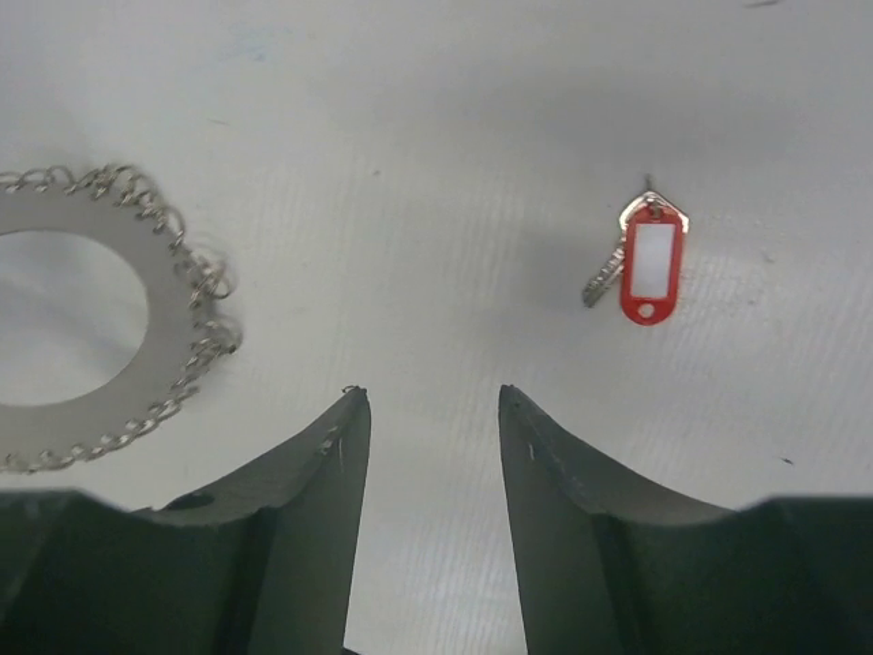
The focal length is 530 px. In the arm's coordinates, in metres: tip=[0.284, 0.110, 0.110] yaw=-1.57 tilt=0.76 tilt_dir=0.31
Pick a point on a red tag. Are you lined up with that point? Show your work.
Red tag: at (656, 225)
Spot straight below the gripper: (496, 339)
Error right in the image ≈ 0.066 m
Error up in the image ≈ 0.049 m
Image right, in the arm's axes = (cos(yaw), sin(yaw)) = (cos(-1.57), sin(-1.57)) = (0.001, -1.000)
Image up, in the arm's axes = (-sin(yaw), cos(yaw)) = (1.000, 0.001)
Move = error right × image right + error up × image up = 0.066 × (0.001, -1.000) + 0.049 × (1.000, 0.001) = (0.049, -0.066) m
Goal = tip + move = (0.284, 0.110) + (0.049, -0.066) = (0.333, 0.044) m
Length of the move = √(0.049² + (-0.066)²) = 0.082 m
Lined up (within 0.02 m)? 0.082 ≥ 0.02, so no
